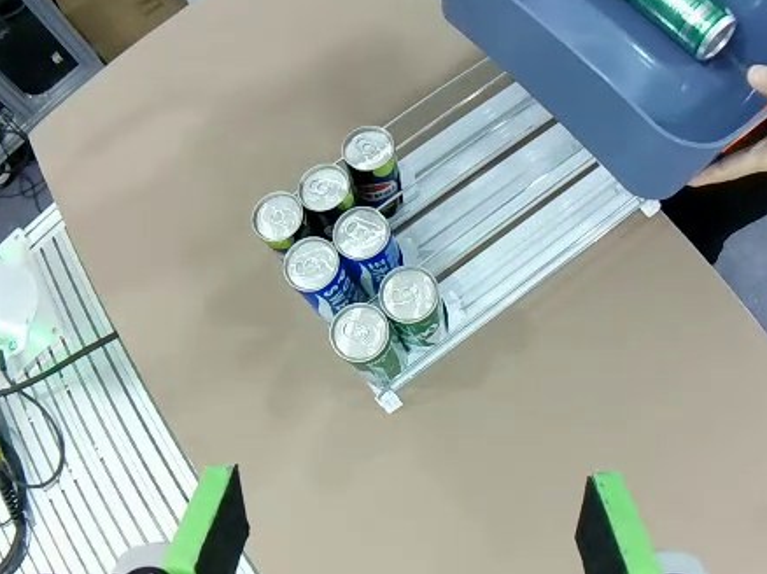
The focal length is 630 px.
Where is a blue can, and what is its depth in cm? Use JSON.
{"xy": [365, 242], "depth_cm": 56.0}
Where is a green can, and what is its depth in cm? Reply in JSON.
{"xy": [701, 23], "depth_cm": 42.8}
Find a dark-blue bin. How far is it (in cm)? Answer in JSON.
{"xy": [599, 91], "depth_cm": 39.1}
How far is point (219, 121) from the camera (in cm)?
79.0
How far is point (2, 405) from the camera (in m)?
0.878
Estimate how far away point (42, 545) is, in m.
0.809
